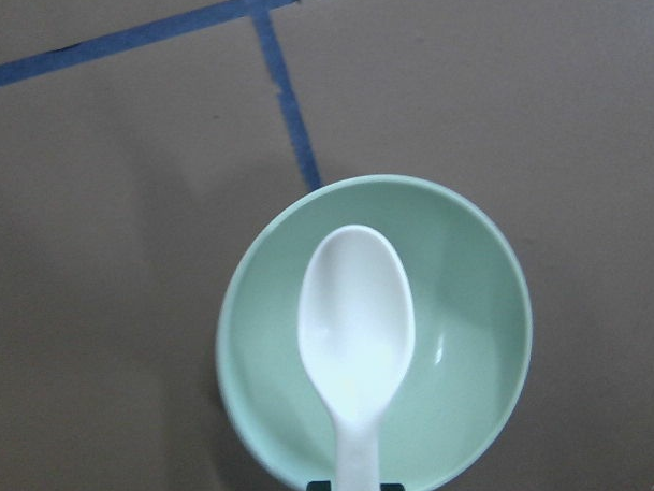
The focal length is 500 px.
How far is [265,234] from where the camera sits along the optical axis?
0.657 ft

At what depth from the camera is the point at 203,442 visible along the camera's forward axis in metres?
0.249

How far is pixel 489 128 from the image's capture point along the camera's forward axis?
0.900ft

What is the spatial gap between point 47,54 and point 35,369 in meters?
0.151

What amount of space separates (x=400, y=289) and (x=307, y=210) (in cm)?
6.0

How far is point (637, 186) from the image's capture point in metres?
0.289

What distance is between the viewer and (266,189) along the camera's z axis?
255mm

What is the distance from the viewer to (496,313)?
0.761ft

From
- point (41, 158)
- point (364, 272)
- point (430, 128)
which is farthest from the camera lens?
point (430, 128)

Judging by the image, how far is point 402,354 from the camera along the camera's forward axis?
0.153 metres

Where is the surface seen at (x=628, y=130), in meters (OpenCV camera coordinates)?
(0.174, -0.066, 0.289)

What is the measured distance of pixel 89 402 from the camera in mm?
241

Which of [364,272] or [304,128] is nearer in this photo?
[364,272]

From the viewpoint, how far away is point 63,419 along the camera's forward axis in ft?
0.783

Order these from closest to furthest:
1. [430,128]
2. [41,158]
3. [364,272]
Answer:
[364,272], [41,158], [430,128]

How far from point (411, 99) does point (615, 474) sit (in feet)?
0.797

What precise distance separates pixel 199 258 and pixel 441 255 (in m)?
0.119

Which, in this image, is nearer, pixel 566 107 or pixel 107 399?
pixel 107 399

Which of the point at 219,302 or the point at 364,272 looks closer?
the point at 364,272

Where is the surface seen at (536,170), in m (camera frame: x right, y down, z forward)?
(0.116, -0.042, 0.279)

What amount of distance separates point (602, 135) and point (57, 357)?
0.313 m

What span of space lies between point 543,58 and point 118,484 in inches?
12.45

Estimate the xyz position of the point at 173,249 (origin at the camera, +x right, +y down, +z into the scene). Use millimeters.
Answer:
(-76, 2, 247)
